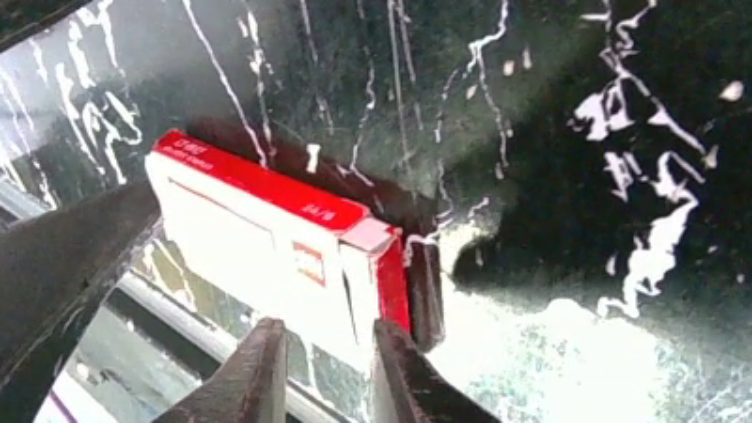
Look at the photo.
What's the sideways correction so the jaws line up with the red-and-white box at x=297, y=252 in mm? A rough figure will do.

7 to the left

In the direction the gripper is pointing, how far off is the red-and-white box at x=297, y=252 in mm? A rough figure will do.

21

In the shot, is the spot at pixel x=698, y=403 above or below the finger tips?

below

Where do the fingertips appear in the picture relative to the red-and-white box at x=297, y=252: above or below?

below

